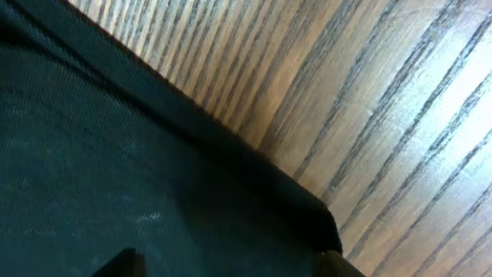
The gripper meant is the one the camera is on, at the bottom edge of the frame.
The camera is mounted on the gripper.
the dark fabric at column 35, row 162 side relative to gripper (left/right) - Left
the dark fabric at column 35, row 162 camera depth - 124 millimetres
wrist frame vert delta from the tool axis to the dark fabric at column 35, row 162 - 9 millimetres up
